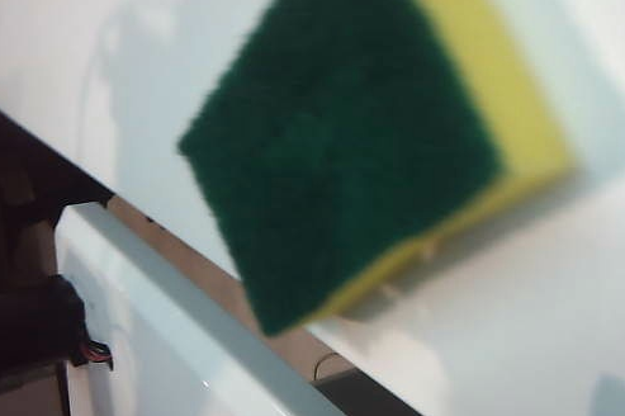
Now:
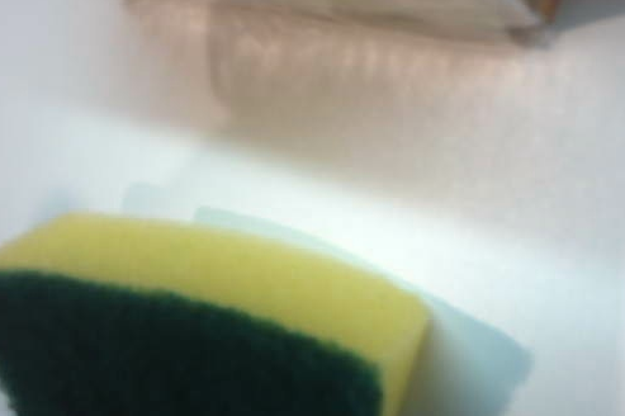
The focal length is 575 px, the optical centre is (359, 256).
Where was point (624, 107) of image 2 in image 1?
out of view
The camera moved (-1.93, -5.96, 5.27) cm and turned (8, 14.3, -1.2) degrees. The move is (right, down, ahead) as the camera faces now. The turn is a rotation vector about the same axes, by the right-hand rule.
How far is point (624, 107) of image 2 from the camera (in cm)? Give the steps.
In image 1: out of view, so can't triangulate
Estimated depth ≈ 6.7 cm
